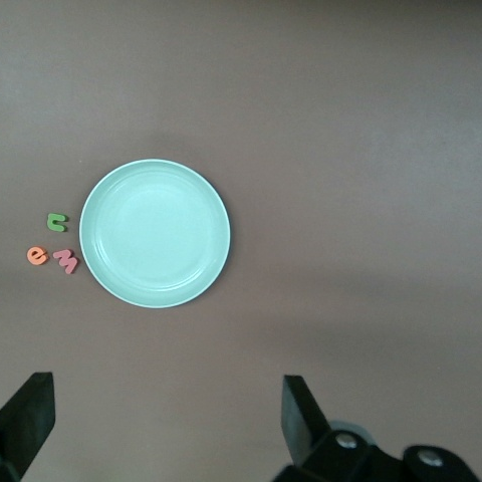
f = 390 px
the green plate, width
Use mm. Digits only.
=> 199
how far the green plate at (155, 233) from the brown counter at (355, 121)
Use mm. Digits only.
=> 300
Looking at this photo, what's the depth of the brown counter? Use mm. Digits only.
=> 497
